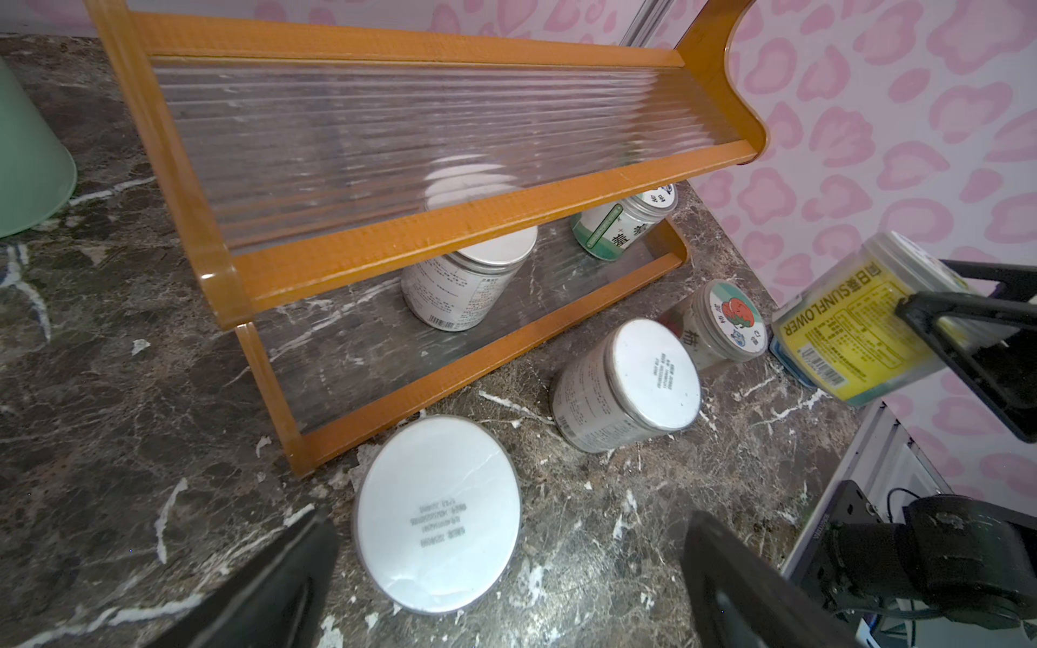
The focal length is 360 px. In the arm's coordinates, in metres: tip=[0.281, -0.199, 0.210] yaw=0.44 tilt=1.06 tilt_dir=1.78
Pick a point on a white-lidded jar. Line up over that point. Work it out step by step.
White-lidded jar: at (437, 506)
Where the gripper would land: (430, 543)
Offset right in the image ≈ 0.001 m
Offset up in the image ≈ 0.015 m
Image right, in the arm's axes = (cos(yaw), sin(yaw)) = (cos(0.44), sin(0.44)) = (0.905, 0.426)
Image up, in the arm's axes = (-sin(yaw), cos(yaw)) = (-0.426, 0.905)
Move = offset right × image right + offset up × image up = 0.001 × (0.905, 0.426) + 0.015 × (-0.426, 0.905) = (-0.005, 0.014) m
Goal = tip + move = (0.281, -0.199) + (-0.005, 0.014) = (0.276, -0.185) m
Distance to move = √((-0.005)² + 0.014²) = 0.015 m
Lined up already (within 0.02 m)? 0.015 < 0.02, so yes
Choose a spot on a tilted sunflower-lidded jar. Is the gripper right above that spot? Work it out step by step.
Tilted sunflower-lidded jar: at (842, 336)
Where the gripper would land: (430, 543)
Offset right in the image ≈ 0.247 m
Offset up in the image ≈ 0.111 m
Image right, in the arm's axes = (cos(yaw), sin(yaw)) = (cos(0.44), sin(0.44)) = (0.905, 0.426)
Image up, in the arm's axes = (-sin(yaw), cos(yaw)) = (-0.426, 0.905)
Move = offset right × image right + offset up × image up = 0.247 × (0.905, 0.426) + 0.111 × (-0.426, 0.905) = (0.176, 0.206) m
Goal = tip + move = (0.281, -0.199) + (0.176, 0.206) = (0.457, 0.007) m
Distance to move = √(0.176² + 0.206²) = 0.271 m
Lined up (within 0.02 m)? 0.271 ≥ 0.02, so no
